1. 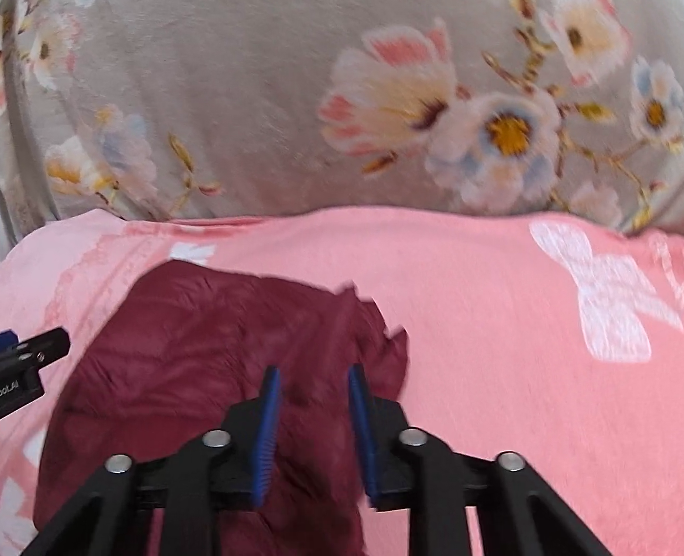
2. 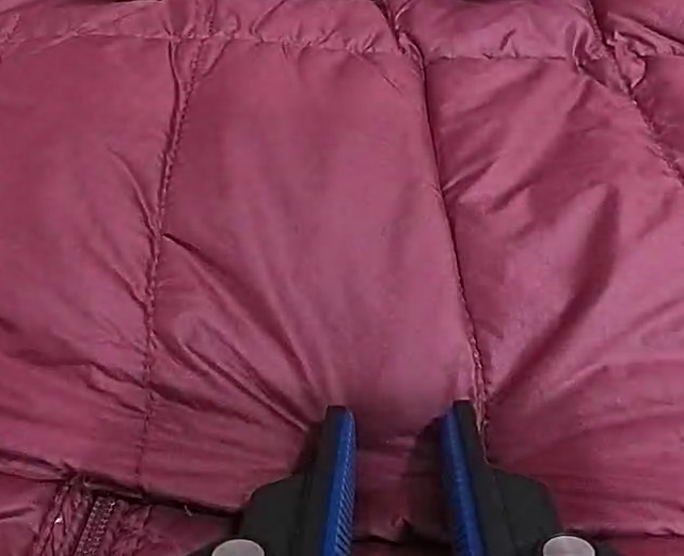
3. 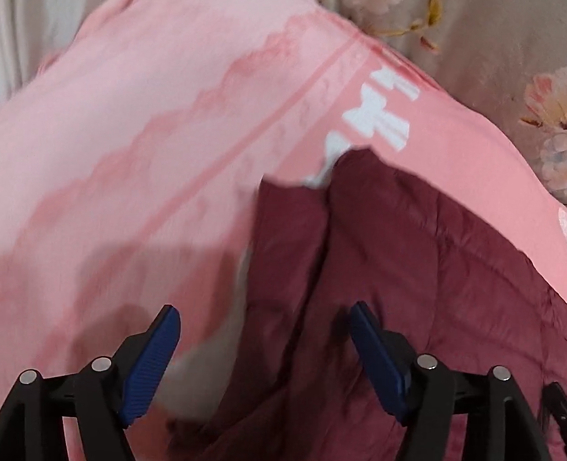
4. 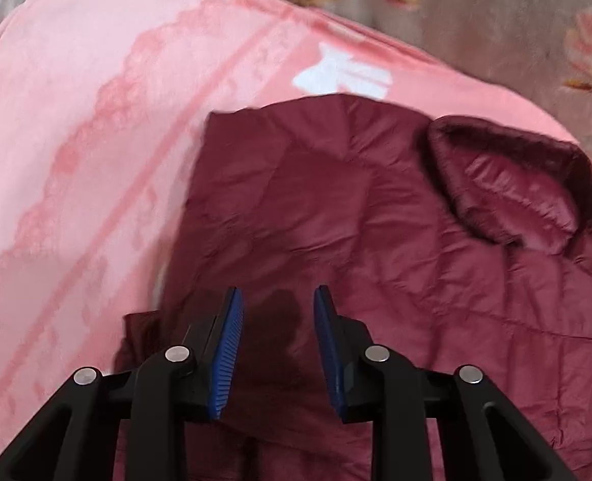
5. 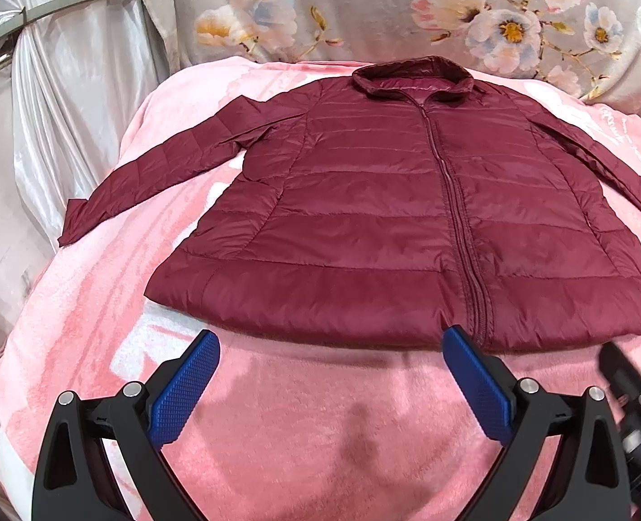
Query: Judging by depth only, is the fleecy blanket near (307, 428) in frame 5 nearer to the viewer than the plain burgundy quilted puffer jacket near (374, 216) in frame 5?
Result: yes
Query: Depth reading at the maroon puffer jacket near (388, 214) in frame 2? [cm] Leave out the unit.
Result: 13.6
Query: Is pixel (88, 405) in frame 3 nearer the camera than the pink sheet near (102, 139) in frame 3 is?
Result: yes
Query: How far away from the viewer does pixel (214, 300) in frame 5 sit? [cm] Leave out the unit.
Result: 18.9
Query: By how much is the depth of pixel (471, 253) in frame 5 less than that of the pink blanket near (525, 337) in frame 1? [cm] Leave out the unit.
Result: 9.7
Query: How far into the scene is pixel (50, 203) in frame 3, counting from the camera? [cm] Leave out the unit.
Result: 14.3
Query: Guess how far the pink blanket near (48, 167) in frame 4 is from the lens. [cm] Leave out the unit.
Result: 17.8
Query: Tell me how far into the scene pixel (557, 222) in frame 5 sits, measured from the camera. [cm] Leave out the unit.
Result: 19.3
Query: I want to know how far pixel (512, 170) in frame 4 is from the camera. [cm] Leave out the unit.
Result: 23.9
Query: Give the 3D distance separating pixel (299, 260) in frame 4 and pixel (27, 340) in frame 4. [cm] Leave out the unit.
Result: 18.3
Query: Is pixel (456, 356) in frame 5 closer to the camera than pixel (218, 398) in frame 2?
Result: yes
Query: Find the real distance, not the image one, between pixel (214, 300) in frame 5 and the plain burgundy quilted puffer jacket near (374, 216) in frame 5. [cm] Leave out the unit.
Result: 14.4
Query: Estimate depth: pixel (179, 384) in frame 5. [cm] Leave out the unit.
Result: 7.7
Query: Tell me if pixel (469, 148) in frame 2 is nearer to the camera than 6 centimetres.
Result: no
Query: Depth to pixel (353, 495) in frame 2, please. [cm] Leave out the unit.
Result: 10.1
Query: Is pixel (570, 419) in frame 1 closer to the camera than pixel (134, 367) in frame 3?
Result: no
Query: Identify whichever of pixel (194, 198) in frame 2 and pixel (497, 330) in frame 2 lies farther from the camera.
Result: pixel (194, 198) in frame 2
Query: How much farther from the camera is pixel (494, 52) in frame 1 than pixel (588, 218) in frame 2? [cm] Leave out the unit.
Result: 16.6
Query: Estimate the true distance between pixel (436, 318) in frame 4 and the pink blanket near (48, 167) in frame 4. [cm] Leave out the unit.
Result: 29.2
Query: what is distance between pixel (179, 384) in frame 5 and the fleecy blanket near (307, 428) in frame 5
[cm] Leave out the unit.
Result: 10.5
